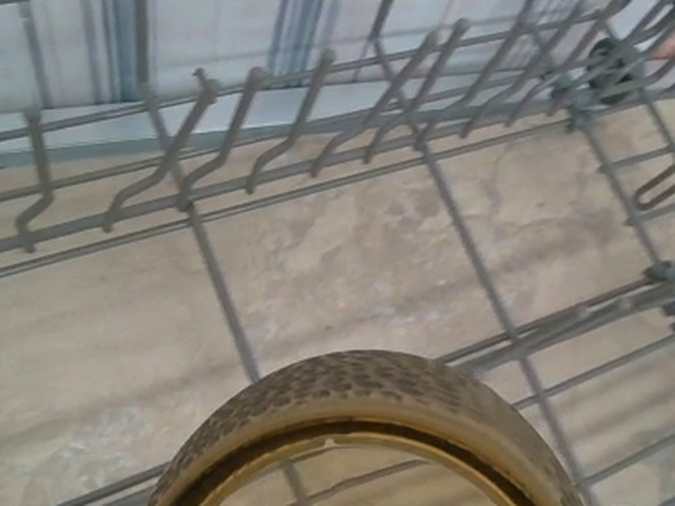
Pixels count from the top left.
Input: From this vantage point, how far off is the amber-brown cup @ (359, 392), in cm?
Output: 8.4 cm
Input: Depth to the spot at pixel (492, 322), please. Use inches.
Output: 13.2 in
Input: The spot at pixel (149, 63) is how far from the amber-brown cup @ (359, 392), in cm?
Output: 28.3 cm
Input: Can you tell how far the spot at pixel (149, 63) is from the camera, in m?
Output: 0.332 m
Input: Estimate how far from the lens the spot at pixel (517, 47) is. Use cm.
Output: 37.5 cm
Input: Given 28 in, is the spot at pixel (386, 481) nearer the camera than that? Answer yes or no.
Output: yes
